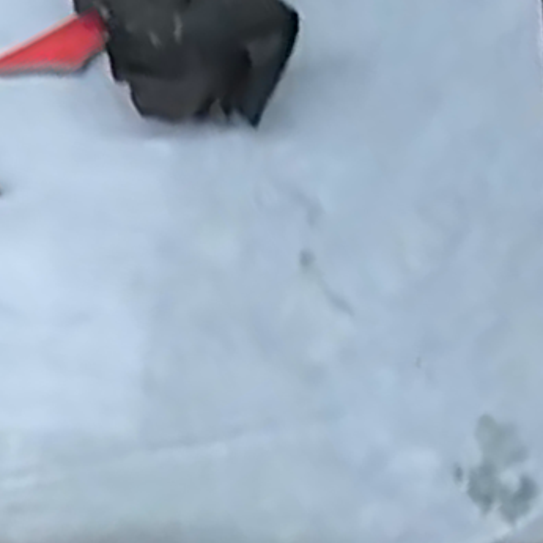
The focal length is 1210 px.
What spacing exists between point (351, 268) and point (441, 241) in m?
0.03

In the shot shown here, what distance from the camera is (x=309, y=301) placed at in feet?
1.13

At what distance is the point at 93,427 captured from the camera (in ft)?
1.09

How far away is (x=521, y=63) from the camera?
37.1 centimetres

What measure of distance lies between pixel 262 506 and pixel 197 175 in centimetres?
10.0

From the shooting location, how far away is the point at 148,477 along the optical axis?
32.8 centimetres

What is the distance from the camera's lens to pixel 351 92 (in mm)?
370

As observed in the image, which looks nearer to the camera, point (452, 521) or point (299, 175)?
point (452, 521)

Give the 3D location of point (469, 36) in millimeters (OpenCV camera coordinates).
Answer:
(61, -71, 376)

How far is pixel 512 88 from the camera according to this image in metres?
0.37

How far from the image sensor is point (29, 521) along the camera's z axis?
1.064ft

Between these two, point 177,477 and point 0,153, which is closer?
point 177,477

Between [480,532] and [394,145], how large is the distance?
0.383 feet

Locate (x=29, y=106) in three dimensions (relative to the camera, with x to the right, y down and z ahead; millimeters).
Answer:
(-72, -49, 367)

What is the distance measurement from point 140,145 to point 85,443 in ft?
0.30

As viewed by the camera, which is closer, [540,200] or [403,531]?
[403,531]

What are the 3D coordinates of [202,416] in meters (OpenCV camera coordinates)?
(-0.019, 0.040, 0.333)

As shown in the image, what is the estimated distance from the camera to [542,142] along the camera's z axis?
361mm

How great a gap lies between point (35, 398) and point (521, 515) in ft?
0.45

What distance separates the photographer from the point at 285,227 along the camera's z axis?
0.35 meters
